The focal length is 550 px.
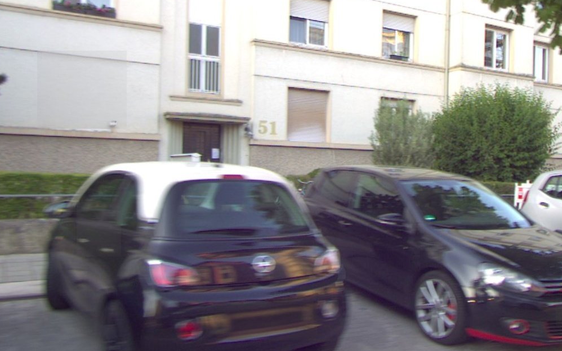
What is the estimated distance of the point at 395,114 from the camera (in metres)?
13.5

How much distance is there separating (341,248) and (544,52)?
2382 centimetres

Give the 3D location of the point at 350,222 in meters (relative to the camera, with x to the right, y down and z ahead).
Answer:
(0.53, 0.34, 4.15)

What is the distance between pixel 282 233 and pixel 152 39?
43.5 ft

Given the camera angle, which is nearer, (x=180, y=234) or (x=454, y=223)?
(x=180, y=234)

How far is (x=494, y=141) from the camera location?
1474 cm

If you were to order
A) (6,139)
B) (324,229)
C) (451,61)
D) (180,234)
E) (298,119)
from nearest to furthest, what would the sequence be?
1. (180,234)
2. (324,229)
3. (6,139)
4. (298,119)
5. (451,61)

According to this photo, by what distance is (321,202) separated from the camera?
4104mm

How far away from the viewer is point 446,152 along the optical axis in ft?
53.2

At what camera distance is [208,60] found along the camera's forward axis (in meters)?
17.2

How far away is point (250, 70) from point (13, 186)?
1010 centimetres

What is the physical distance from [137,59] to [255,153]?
174 inches

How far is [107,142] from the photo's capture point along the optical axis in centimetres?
1555

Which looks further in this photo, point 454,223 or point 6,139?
point 6,139

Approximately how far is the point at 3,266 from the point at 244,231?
4.59m

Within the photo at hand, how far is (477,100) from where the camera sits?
602 inches

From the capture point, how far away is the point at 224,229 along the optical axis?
12.3 feet

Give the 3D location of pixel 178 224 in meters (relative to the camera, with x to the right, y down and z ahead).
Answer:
(-0.66, 0.31, 3.66)

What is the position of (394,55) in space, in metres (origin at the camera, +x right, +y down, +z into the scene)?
(4.16, -4.21, 19.99)

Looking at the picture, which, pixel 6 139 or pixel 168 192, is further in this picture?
pixel 6 139

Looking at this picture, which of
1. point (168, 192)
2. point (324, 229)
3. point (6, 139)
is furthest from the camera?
point (6, 139)

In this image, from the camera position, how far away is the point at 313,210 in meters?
4.16

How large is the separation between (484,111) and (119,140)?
1013cm
